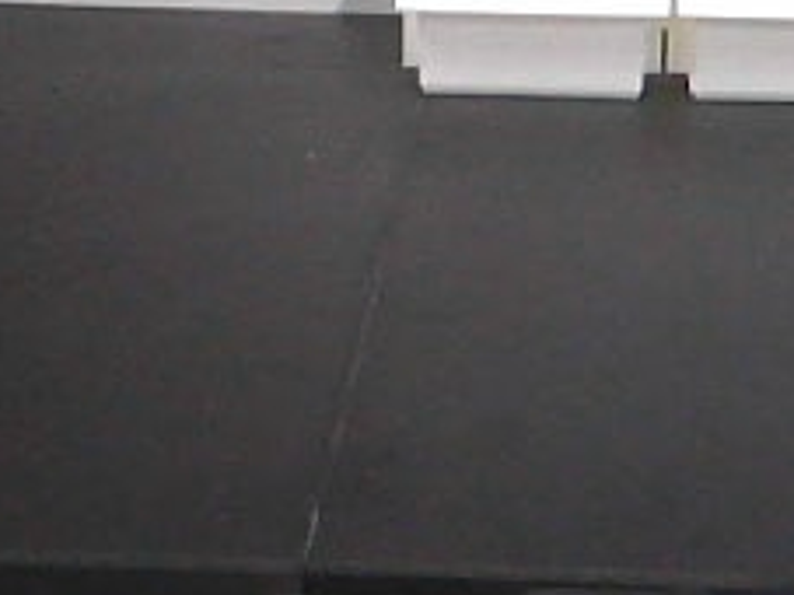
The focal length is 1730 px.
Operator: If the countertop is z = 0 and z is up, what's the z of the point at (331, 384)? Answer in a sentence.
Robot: Its height is 0 millimetres.
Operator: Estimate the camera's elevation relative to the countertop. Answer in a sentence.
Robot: The camera is at 271 millimetres.
